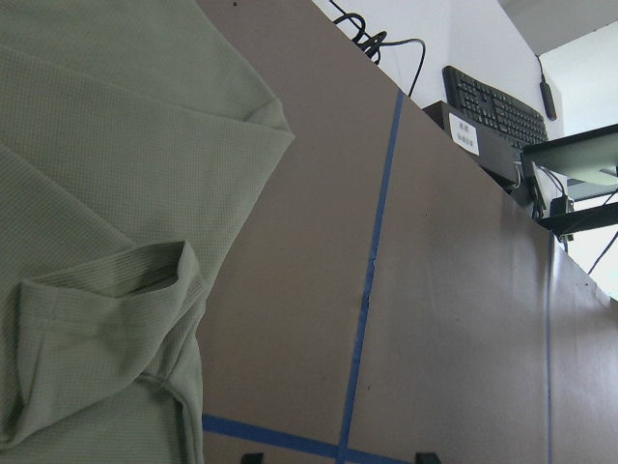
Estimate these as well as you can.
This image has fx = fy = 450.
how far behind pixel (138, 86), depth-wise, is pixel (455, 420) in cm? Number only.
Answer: 17.4
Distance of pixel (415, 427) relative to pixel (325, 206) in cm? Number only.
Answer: 22.9
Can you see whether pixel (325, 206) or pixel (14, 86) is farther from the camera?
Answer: pixel (325, 206)
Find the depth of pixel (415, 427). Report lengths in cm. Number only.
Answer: 43.0
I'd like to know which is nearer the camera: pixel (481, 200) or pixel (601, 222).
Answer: pixel (481, 200)
